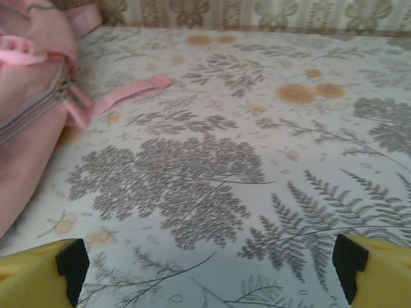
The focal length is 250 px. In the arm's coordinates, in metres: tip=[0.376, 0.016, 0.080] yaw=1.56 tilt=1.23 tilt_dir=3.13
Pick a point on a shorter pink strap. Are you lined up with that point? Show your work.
Shorter pink strap: at (128, 93)
Where the gripper would land if it went straight down: (211, 300)
Error right in the picture ≈ -0.084 m
Error up in the picture ≈ 0.199 m
Picture right, in the arm's axes = (cos(yaw), sin(yaw)) = (cos(1.56), sin(1.56)) = (0.011, 1.000)
Picture up, in the arm's axes = (-sin(yaw), cos(yaw)) = (-1.000, 0.011)
Move = error right × picture right + error up × picture up = -0.084 × (0.011, 1.000) + 0.199 × (-1.000, 0.011) = (-0.200, -0.082) m
Target = tip + move = (0.376, 0.016) + (-0.200, -0.082) = (0.176, -0.066) m
Distance to move = √((-0.200)² + (-0.082)²) = 0.216 m
Lined up (within 0.02 m)? 0.216 ≥ 0.02, so no
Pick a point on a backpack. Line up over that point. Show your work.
Backpack: at (28, 109)
Where the gripper would land if it went straight down: (211, 300)
Error right in the picture ≈ -0.138 m
Error up in the picture ≈ 0.123 m
Picture right, in the arm's axes = (cos(yaw), sin(yaw)) = (cos(1.56), sin(1.56)) = (0.011, 1.000)
Picture up, in the arm's axes = (-sin(yaw), cos(yaw)) = (-1.000, 0.011)
Move = error right × picture right + error up × picture up = -0.138 × (0.011, 1.000) + 0.123 × (-1.000, 0.011) = (-0.125, -0.137) m
Target = tip + move = (0.376, 0.016) + (-0.125, -0.137) = (0.251, -0.121) m
Distance to move = √((-0.125)² + (-0.137)²) = 0.185 m
Lined up before moving (within 0.02 m)? 0.185 ≥ 0.02, so no
